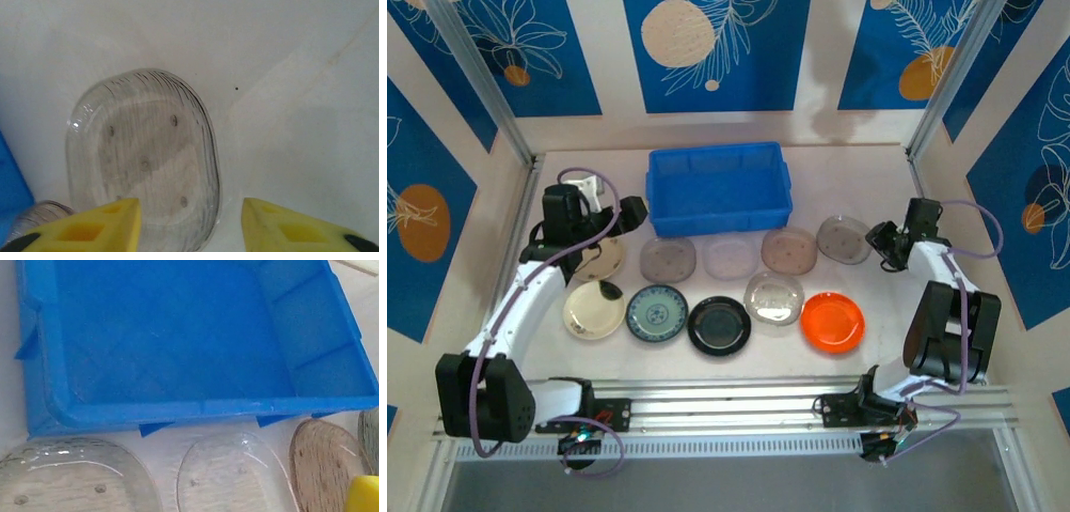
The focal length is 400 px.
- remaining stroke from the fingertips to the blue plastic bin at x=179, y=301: 35 centimetres
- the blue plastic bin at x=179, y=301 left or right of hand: Right
